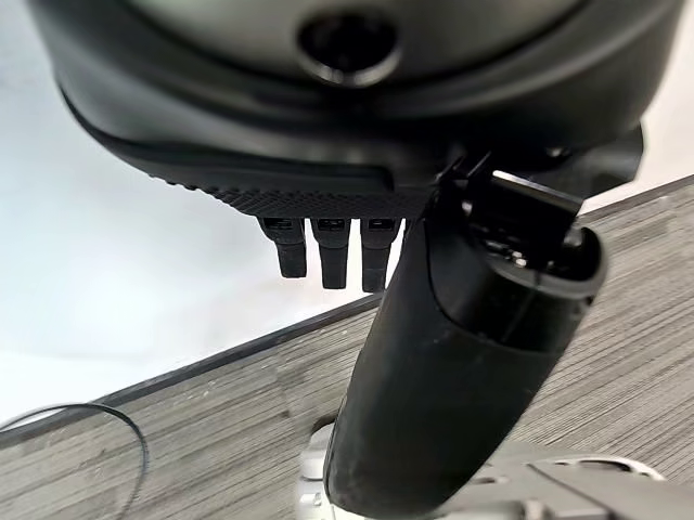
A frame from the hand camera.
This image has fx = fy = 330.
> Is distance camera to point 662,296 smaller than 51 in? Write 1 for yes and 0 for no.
1
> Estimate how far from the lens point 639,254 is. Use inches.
28.9 in
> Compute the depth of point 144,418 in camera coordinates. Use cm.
55.8 cm
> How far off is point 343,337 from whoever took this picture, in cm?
63.4 cm
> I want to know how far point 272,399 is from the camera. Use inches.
23.3 in
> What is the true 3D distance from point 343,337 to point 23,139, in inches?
20.0 in
